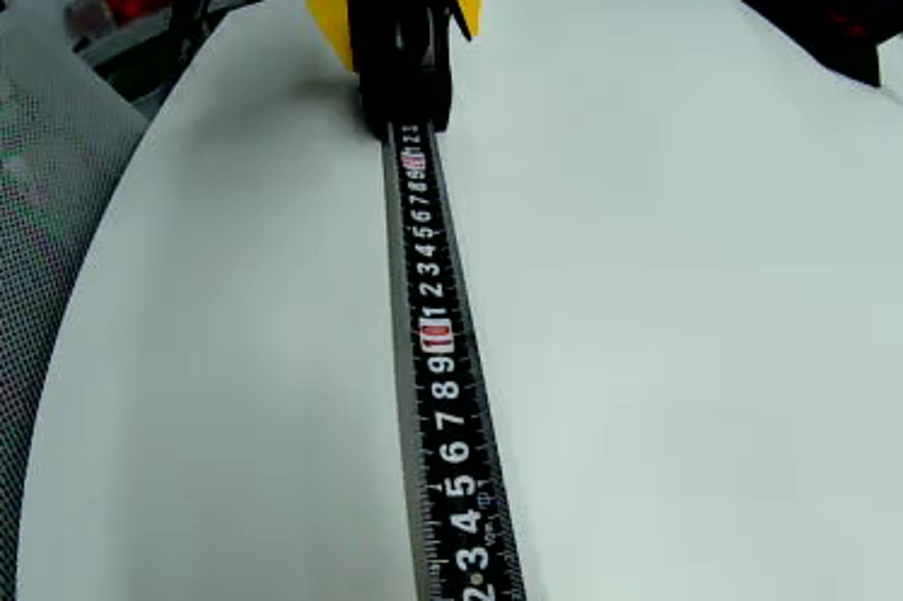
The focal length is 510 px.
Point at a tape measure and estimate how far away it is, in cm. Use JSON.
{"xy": [464, 532], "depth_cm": 13.3}
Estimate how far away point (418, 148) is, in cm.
22.4
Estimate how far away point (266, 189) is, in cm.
22.0
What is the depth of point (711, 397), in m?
0.16
